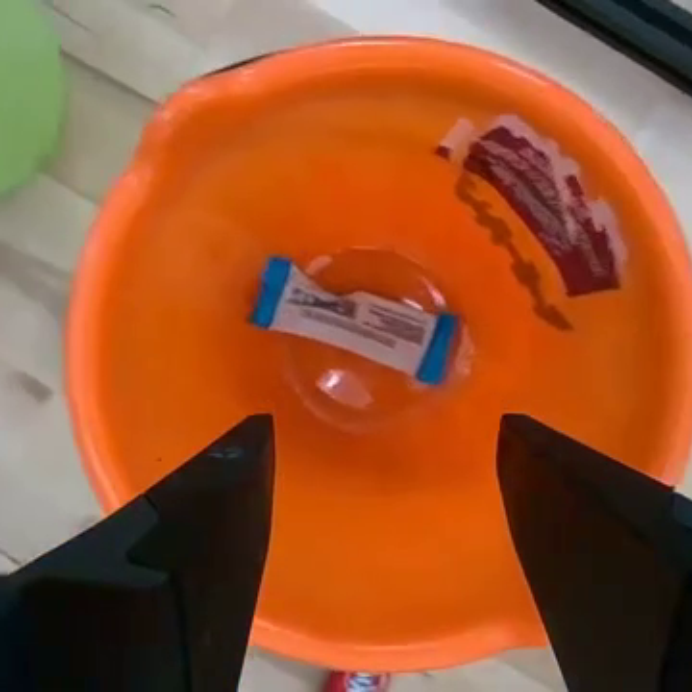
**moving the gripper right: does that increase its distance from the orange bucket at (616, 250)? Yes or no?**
no

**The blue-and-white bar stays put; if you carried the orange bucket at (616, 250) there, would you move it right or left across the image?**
left

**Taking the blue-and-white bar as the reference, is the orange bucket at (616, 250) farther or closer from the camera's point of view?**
closer

